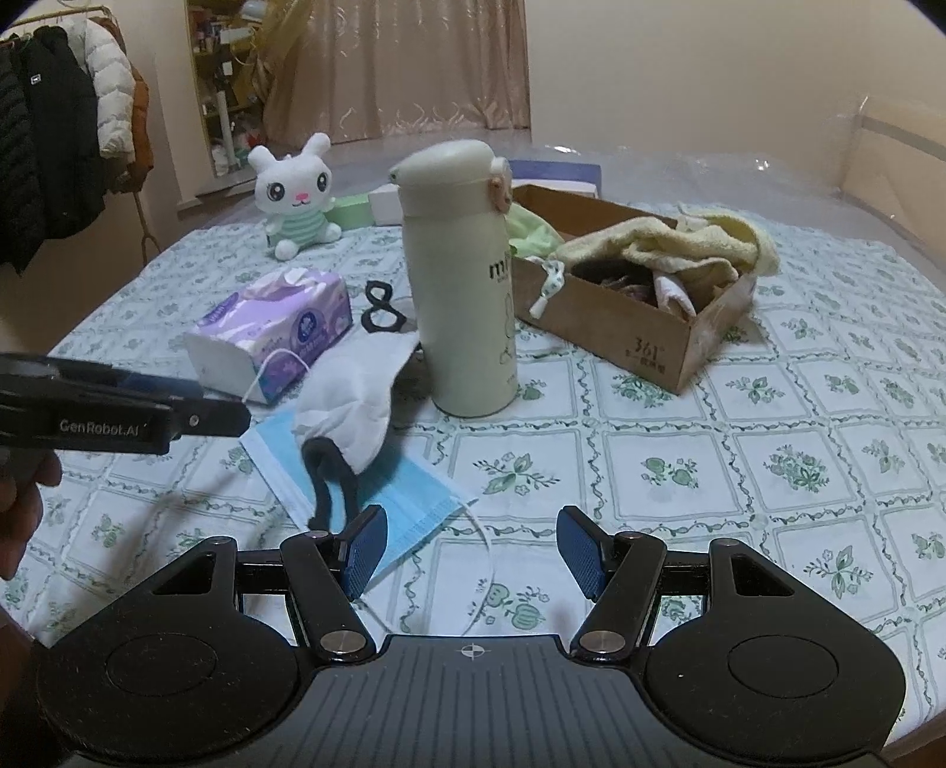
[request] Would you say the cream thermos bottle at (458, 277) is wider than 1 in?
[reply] Yes.
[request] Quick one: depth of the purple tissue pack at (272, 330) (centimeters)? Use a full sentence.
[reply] The purple tissue pack at (272, 330) sits 32.4 cm from the camera.
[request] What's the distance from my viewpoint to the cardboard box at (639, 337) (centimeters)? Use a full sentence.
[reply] The camera sees the cardboard box at (639, 337) at a depth of 31.1 cm.
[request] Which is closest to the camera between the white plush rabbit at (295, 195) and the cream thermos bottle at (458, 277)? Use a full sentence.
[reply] Weighing the white plush rabbit at (295, 195) against the cream thermos bottle at (458, 277) for camera distance, the nearer is the cream thermos bottle.
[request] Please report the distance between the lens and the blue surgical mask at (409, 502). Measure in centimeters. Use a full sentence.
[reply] Along the camera's viewing axis, the blue surgical mask at (409, 502) is 25.6 cm out.
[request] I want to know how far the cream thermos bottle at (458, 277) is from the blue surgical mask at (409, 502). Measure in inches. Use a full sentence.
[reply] In the real scene, the cream thermos bottle at (458, 277) and the blue surgical mask at (409, 502) are separated by 5.3 in, point to point.
